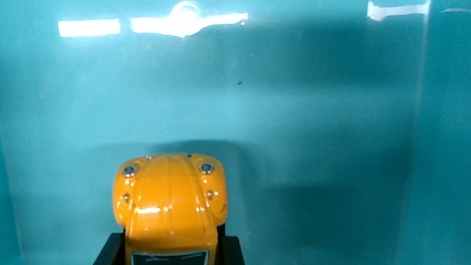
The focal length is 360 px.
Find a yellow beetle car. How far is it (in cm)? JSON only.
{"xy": [169, 197], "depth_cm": 13.9}
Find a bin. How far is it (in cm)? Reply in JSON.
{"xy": [300, 46], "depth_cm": 17.1}
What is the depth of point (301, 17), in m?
0.168
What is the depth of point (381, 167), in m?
0.180
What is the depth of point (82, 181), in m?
0.205
